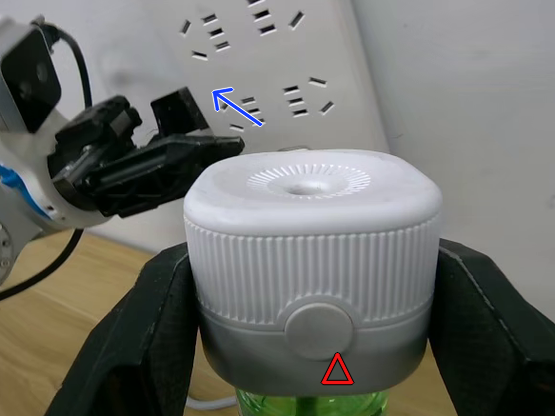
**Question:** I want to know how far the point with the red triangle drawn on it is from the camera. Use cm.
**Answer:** about 7.4 centimetres

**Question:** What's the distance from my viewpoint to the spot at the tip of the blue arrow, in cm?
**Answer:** about 20.3 centimetres

